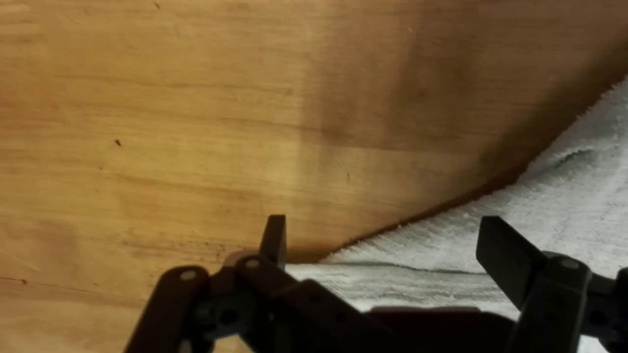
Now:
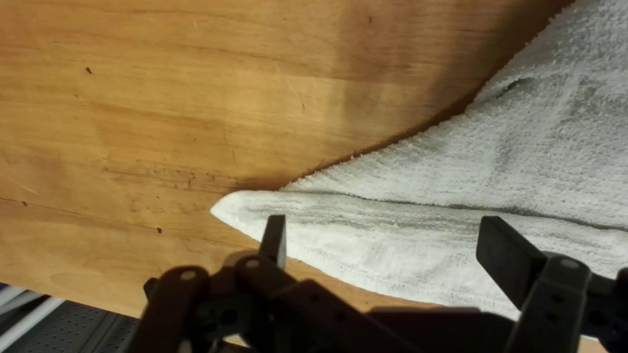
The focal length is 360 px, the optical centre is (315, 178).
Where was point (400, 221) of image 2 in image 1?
[455, 293]
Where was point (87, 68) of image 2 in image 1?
[116, 141]
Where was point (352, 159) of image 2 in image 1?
[399, 228]
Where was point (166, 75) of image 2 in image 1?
[202, 147]
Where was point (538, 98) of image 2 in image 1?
[598, 169]
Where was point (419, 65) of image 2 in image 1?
[470, 136]
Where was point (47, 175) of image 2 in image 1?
[55, 250]
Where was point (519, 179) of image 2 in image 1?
[576, 245]
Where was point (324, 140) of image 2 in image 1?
[368, 209]
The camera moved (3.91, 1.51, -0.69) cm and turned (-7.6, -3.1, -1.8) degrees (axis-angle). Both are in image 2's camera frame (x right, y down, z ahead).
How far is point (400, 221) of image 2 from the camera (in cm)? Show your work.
Match in image 1: (455, 293)
Lens distortion: small
Corrected for the turn = (455, 293) rotated by (7.6, 3.1, 1.8) degrees = (470, 249)
Shift in x = 470 - 400 = 70 px
Pixels from centre = 470 - 315 = 155 px
Depth = (focal length * move right - pixels from centre * move ahead) / shift = (360 * 3.91 - 155 * (-0.69)) / 70 = (1407.6 - (-106.95)) / 70 = 1514.55 / 70 = 21.6 cm
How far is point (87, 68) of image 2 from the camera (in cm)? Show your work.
Match in image 1: (116, 141)
Lens distortion: small
Corrected for the turn = (116, 141) rotated by (7.6, 3.1, 1.8) degrees = (138, 88)
Shift in x = 138 - 87 = 51 px
Pixels from centre = 138 - 315 = -177 px
Depth = (focal length * move right - pixels from centre * move ahead) / shift = (360 * 3.91 - (-177) * (-0.69)) / 51 = (1407.6 - 122.13) / 51 = 1285.47 / 51 = 25.2 cm
